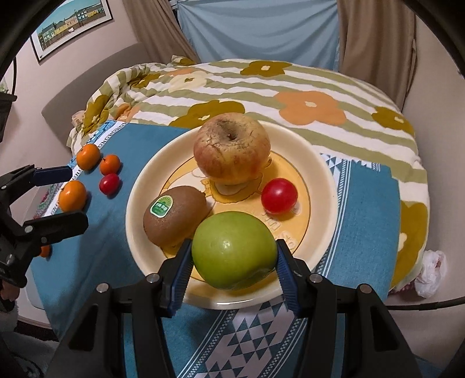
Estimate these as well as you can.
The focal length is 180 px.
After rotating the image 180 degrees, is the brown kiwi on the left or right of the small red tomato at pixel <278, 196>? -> Right.
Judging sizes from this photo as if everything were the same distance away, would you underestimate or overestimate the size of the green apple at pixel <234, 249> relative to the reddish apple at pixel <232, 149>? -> Overestimate.
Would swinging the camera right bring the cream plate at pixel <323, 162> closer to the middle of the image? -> Yes.
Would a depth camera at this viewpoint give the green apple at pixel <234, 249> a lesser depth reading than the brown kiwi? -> Yes.
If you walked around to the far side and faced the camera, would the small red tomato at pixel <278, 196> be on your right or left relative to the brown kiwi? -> Left.
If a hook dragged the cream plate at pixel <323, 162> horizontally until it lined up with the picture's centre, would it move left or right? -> Left.
